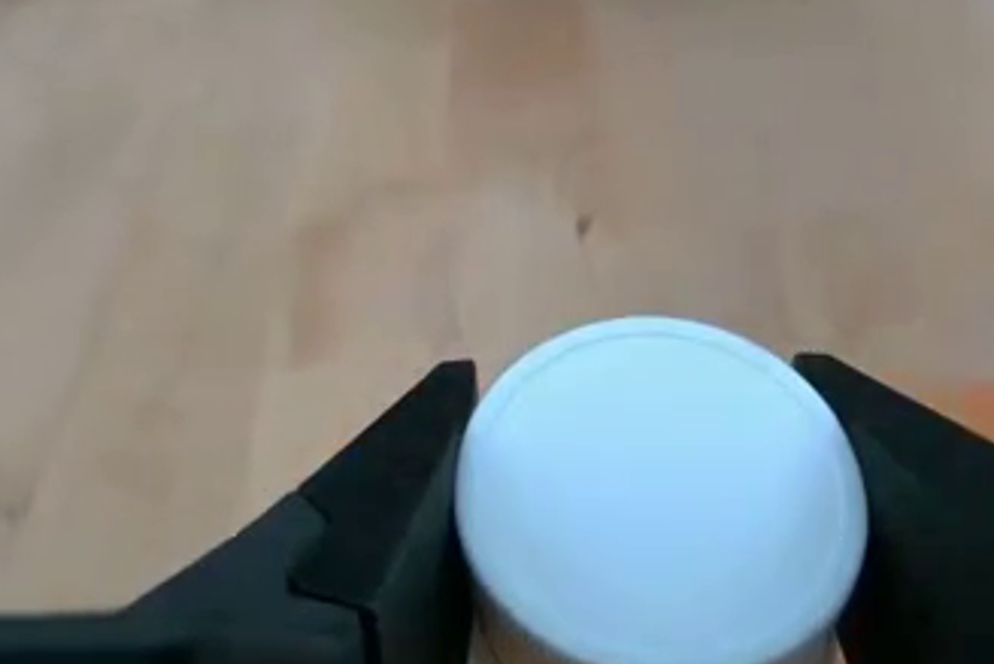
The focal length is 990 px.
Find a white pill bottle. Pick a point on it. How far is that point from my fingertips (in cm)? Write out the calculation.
Where the fingertips would meet: at (626, 391), depth ≈ 11.0 cm
White pill bottle: at (659, 495), depth ≈ 8.0 cm
Forward = object depth − fingertip depth = 8.0 − 11.0 = -3.0 cm
Right of the fingertips ≈ 0.0 cm
Down from the fingertips ≈ 0.3 cm
Distance = √(forward² + right² + down²) = √((-3.0)² + 0.0² + 0.3²) = 3.0 cm
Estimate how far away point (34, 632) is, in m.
0.035
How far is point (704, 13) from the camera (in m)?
0.345
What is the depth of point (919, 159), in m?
0.286
